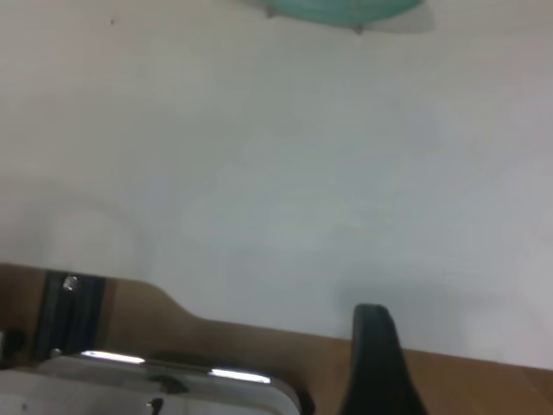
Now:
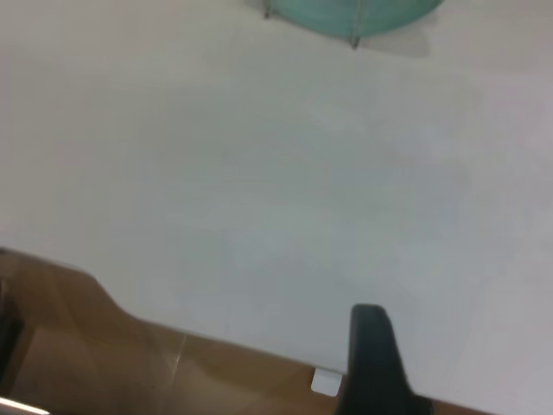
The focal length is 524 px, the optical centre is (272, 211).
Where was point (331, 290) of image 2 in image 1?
[361, 274]
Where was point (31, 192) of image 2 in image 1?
[92, 223]
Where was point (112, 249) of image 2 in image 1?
[169, 263]
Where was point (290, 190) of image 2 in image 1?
[314, 188]
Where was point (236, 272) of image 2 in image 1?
[276, 269]
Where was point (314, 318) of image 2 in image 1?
[349, 301]
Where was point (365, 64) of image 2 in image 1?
[372, 49]
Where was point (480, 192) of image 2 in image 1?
[494, 162]
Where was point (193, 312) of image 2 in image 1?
[244, 308]
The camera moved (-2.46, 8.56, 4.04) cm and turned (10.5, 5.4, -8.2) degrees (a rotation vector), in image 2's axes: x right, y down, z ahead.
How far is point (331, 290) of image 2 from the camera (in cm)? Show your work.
In image 1: (361, 274)
Lens distortion: small
Without the rotation = (361, 274) rotated by (-10.5, -5.4, 8.2) degrees = (296, 382)
Shift in y = 382 − 290 = 92 px
Pixels from centre = 382 − 211 = 171 px
Depth = (focal length × move down − pixels from centre × move ahead) ÷ shift = (524 × 8.56 − 171 × 4.04) ÷ 92 = (4485.44 − 690.84) ÷ 92 = 3794.6 ÷ 92 = 41.2 cm
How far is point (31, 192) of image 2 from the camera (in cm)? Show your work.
In image 1: (92, 223)
Lens distortion: small
Without the rotation = (92, 223) rotated by (-10.5, -5.4, 8.2) degrees = (24, 291)
Shift in y = 291 − 192 = 99 px
Pixels from centre = 291 − 211 = 80 px
Depth = (focal length × move down − pixels from centre × move ahead) ÷ shift = (524 × 8.56 − 80 × 4.04) ÷ 99 = (4485.44 − 323.2) ÷ 99 = 4162.24 ÷ 99 = 42.0 cm
